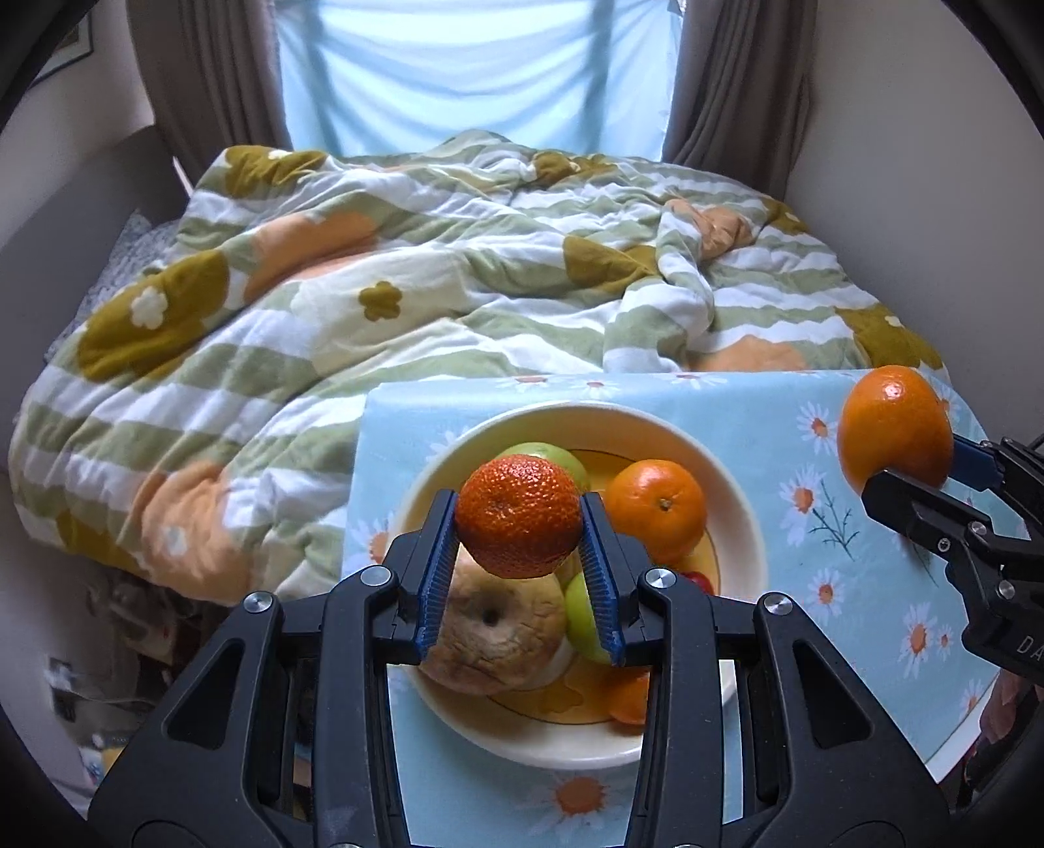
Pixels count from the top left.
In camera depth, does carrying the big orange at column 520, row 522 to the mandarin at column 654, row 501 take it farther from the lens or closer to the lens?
farther
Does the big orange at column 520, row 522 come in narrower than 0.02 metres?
no
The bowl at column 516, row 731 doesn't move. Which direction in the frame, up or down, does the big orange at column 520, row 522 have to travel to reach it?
down
